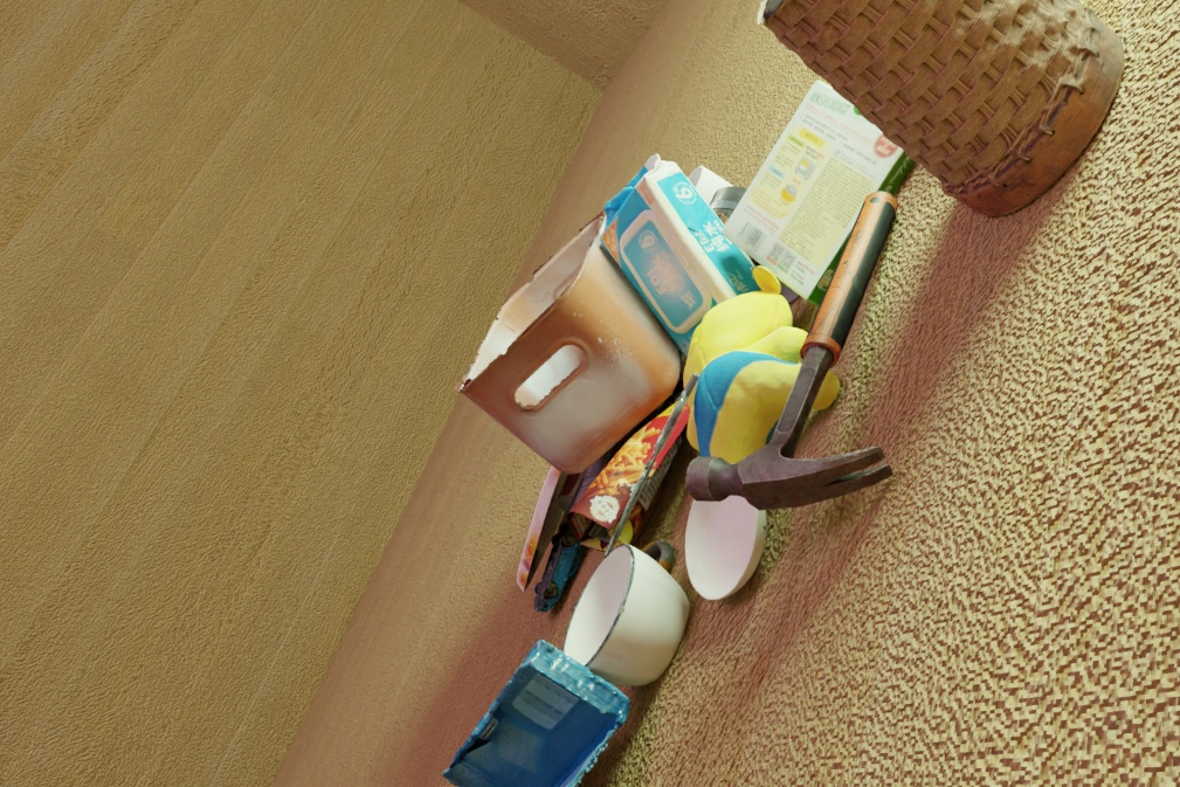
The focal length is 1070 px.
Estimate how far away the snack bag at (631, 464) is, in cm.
106.6
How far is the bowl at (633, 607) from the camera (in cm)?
88.4
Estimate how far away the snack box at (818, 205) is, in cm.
96.5
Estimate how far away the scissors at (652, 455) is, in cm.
88.2
